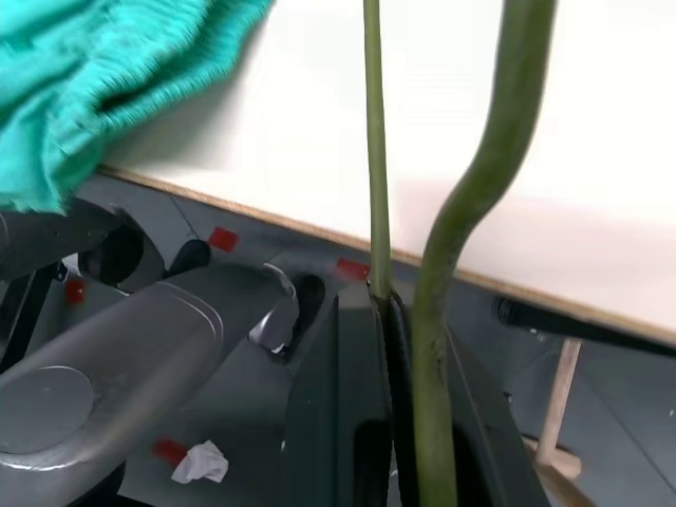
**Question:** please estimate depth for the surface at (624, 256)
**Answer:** About 12.4 centimetres.

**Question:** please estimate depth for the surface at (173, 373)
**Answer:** About 28.9 centimetres.

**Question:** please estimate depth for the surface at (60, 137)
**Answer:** About 12.5 centimetres.

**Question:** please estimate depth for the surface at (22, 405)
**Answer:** About 22.4 centimetres.

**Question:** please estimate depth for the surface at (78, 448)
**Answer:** About 22.6 centimetres.

